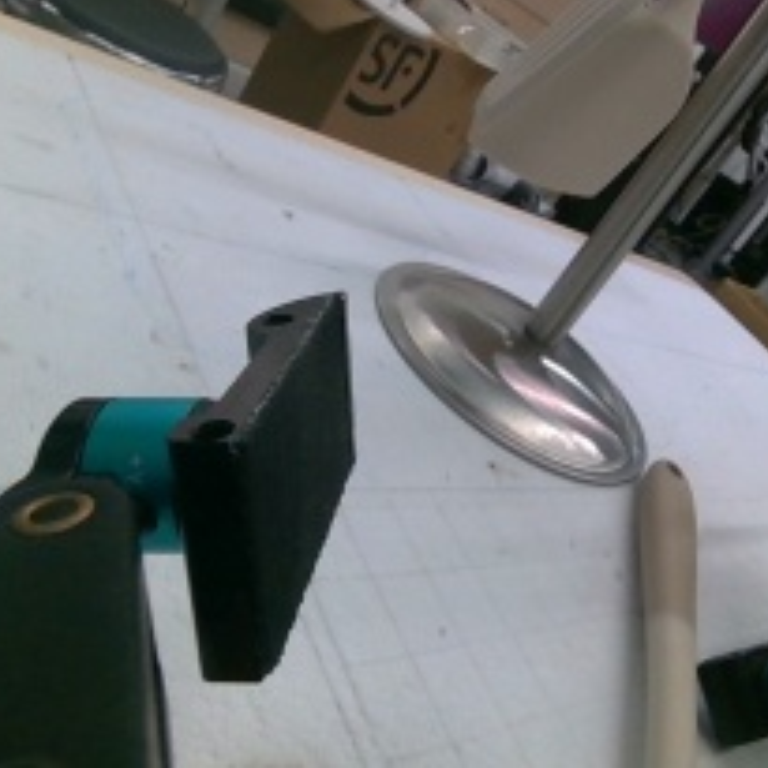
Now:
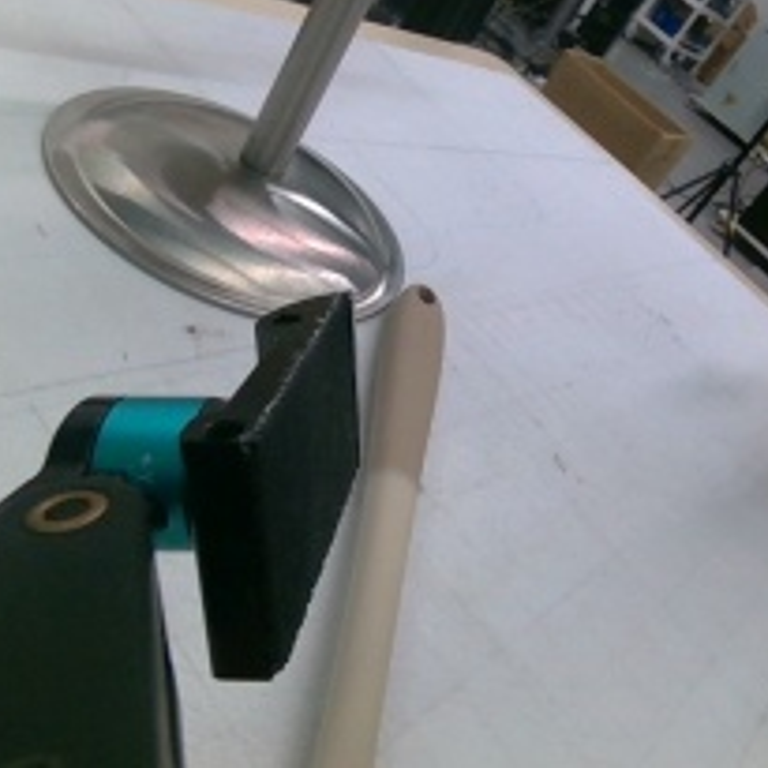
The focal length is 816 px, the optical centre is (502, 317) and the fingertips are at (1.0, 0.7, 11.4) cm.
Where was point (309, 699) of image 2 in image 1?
out of view
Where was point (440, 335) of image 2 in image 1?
[692, 508]
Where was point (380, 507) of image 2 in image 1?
[666, 644]
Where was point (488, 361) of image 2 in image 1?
[723, 541]
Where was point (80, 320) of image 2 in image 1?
[415, 441]
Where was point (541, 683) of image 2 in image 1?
out of view
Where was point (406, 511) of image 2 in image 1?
[689, 656]
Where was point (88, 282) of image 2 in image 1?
[417, 411]
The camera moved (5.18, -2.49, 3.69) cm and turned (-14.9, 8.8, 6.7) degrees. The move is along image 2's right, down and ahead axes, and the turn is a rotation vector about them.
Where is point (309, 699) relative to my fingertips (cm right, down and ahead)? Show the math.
Match in image 1: out of view, so can't triangulate
Depth ≈ 19.0 cm
Right of the camera = (x − centre x) × depth ÷ focal length = (309 − 502) × 19.0 ÷ 816 = -4.5 cm
Down from the camera = (y − centre y) × depth ÷ focal length = (699 − 317) × 19.0 ÷ 816 = 8.9 cm
Offset = (right, down, depth) − fingertips = (-4.5, 8.9, 19.0) − (1.0, 0.7, 11.4) = (-5.5, 8.2, 7.6) cm
Would the fingertips close on that exact spot? no
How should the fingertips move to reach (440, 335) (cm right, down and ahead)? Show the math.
Match in image 1: (692, 508)
Lens distortion: small
With the camera's turn undone = (692, 508) rotated by (14.9, -8.8, -6.7) degrees = (568, 275)
Disparity in x = 568 − 440 = 128 px
Pixels from centre = 568 − 502 = 66 px
Depth = (focal length × move right − pixels from centre × move ahead) ÷ disparity = (816 × 5.18 − 66 × 3.69) ÷ 128 = (4226.88 − 243.54) ÷ 128 = 3983.34 ÷ 128 = 31.1 cm
Right of the camera = (x − centre x) × depth ÷ focal length = (440 − 502) × 31.1 ÷ 816 = -2.4 cm
Down from the camera = (y − centre y) × depth ÷ focal length = (335 − 317) × 31.1 ÷ 816 = 0.7 cm
Offset = (right, down, depth) − fingertips = (-2.4, 0.7, 31.1) − (1.0, 0.7, 11.4) = (-3.4, 0.0, 19.7) cm
Would the fingertips close on that exact spot? no
